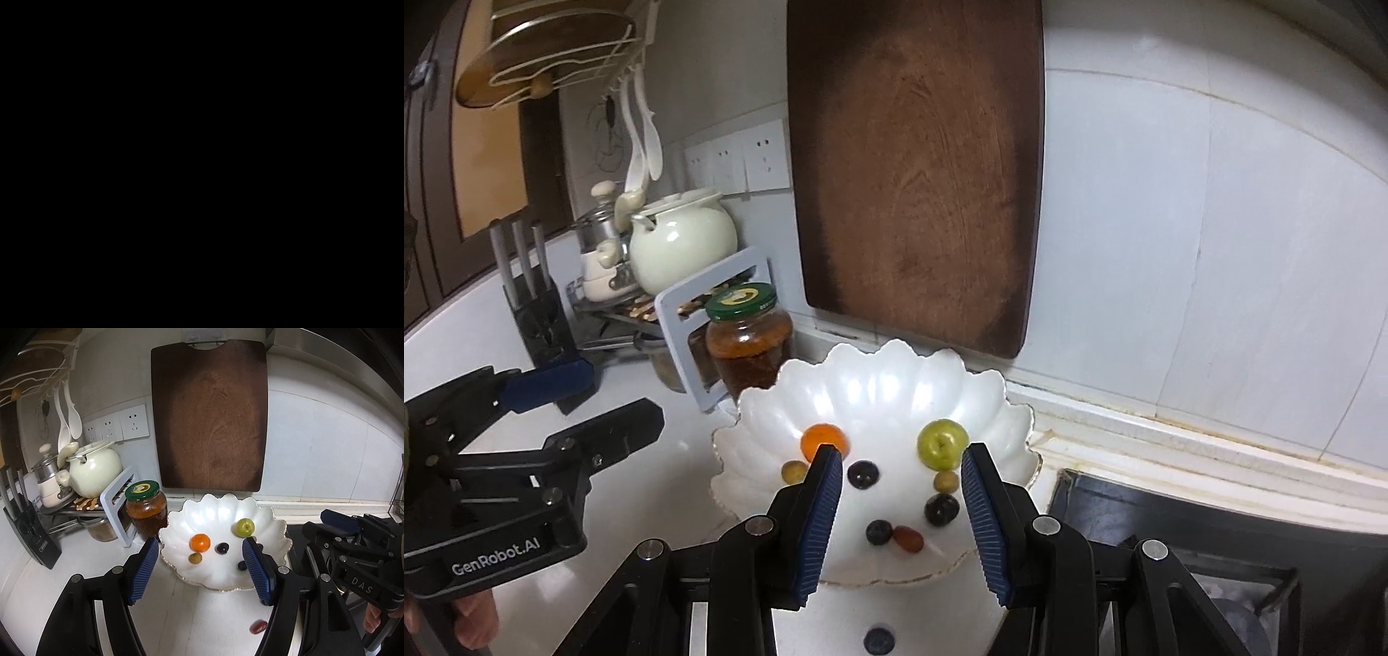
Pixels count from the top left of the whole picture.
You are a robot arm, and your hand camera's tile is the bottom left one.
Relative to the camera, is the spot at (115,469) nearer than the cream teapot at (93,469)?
no
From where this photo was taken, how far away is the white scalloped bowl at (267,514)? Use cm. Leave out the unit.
37.0
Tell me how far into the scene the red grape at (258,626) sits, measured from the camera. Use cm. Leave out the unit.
18.4
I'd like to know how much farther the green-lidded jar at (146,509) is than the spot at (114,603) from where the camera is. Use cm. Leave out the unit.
27.1
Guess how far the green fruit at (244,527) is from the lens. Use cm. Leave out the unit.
35.2
